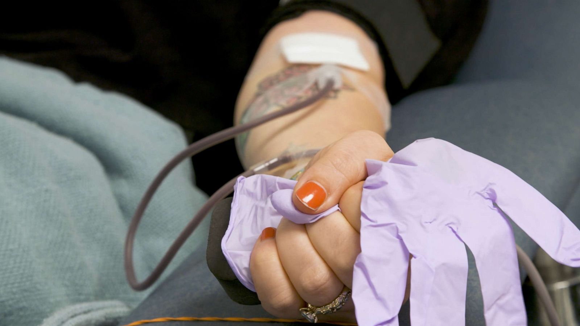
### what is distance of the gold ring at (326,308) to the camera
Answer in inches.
9 in

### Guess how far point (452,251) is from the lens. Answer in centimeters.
20 cm

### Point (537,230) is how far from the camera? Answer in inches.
8 in

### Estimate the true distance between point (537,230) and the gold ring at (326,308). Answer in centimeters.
9 cm

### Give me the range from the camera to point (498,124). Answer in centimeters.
33 cm

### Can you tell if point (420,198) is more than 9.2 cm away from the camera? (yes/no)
Yes

